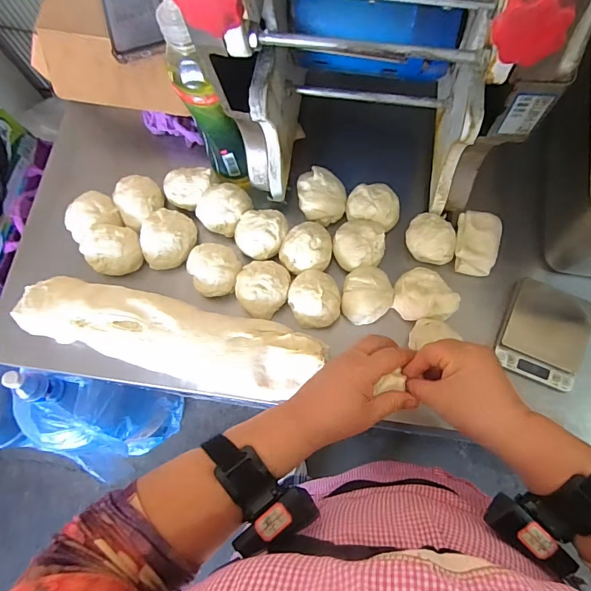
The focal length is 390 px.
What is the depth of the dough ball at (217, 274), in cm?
51.9
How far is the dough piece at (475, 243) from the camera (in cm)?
52.2
